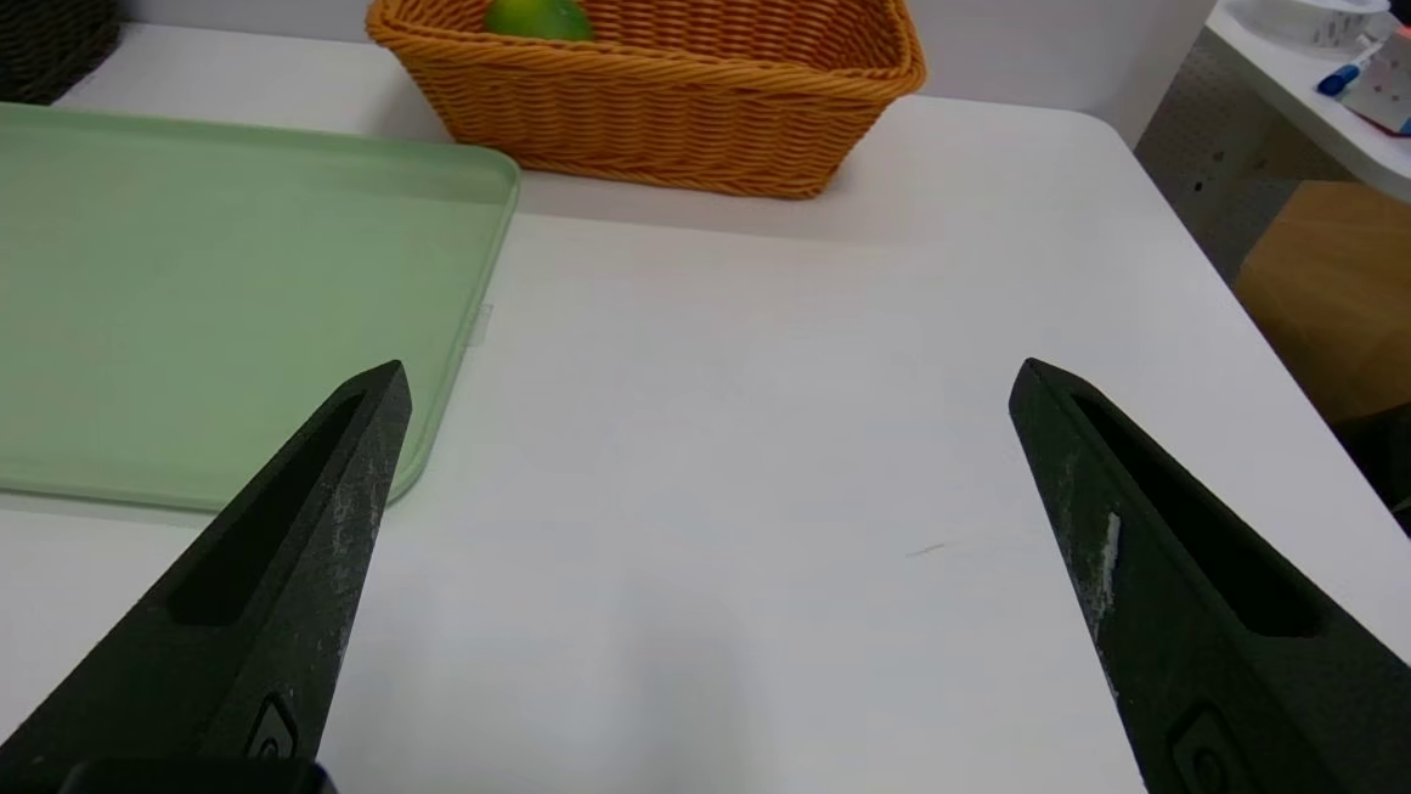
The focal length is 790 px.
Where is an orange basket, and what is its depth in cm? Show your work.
Pixel: (682, 124)
Edge pixels: (418, 88), (918, 88)
Size in the image = 918 - 418 = 500 px
Real size ~ 26.5 cm
Distance from the camera = focal length * real size / size in the image = 790 * 26.5 / 500 = 41.9 cm
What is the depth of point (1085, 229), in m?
0.47
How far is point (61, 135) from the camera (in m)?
0.47
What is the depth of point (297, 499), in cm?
8.9
